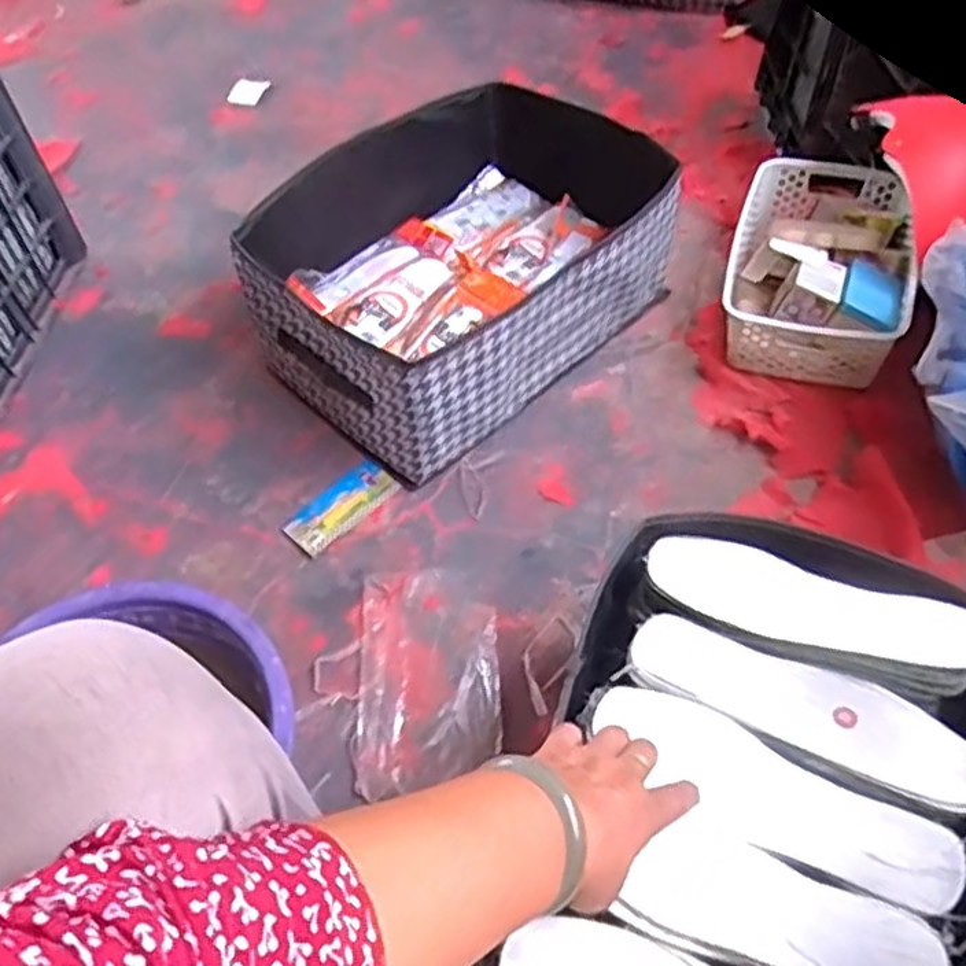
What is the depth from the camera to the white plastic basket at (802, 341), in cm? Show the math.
Edges: (815, 160), (815, 384)
Real size across the view ≈ 26.6 cm
Size in pixels = 384 - 160 = 224 px
Focal length ≈ 890 px
Distance = focal length × real size / size in pixels = 890 × 26.6 / 224 = 105.7 cm
